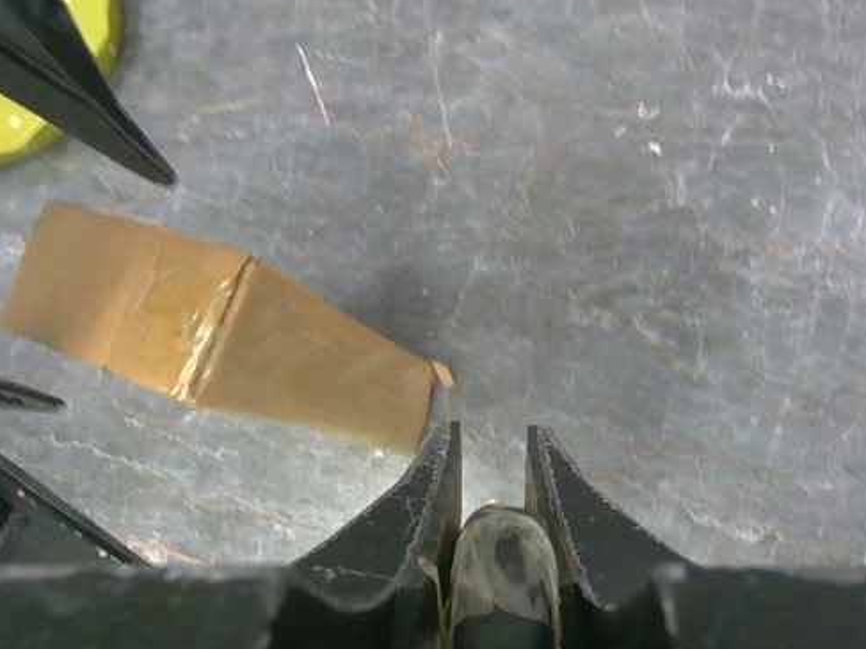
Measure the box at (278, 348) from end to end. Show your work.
True span ~ 19.8 cm
Opposite edges: (21, 262), (429, 399)
Span in the image = sqrt((429 - 21)**2 + (399 - 262)**2) = 430 px
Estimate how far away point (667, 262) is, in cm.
38.2
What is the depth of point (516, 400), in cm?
38.3
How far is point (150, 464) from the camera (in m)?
0.424
